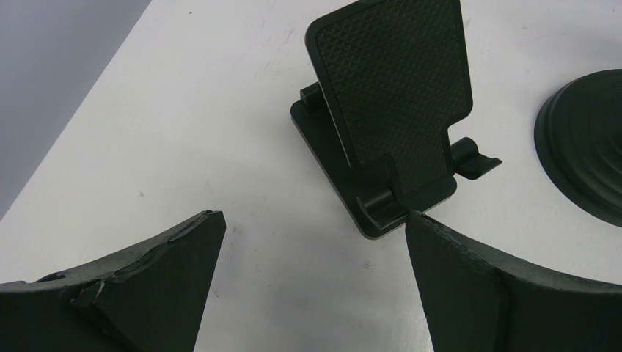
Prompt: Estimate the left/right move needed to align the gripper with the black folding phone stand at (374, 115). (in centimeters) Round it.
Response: Something like 3 cm right.

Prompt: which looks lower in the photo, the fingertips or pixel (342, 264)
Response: In the photo, pixel (342, 264) appears lower than the fingertips.

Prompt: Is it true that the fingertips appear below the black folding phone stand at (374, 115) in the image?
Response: Yes.

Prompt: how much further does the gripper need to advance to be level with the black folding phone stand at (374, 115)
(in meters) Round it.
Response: Something like 0.04 m.

